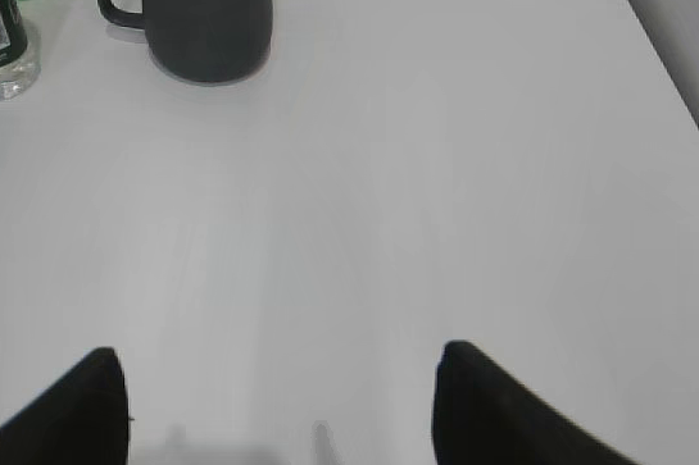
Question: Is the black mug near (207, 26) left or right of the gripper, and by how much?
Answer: Should be 4.3cm left.

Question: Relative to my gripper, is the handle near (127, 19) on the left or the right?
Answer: Going by the photo, left.

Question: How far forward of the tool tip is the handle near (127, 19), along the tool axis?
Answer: That'd be 37.4cm.

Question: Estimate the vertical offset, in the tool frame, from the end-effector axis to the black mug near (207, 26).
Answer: The gripper should go 4.4cm up.

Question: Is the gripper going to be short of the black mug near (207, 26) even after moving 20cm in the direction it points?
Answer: Yes.

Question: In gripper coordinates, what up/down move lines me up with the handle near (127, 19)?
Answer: You'd move 4.5cm up.

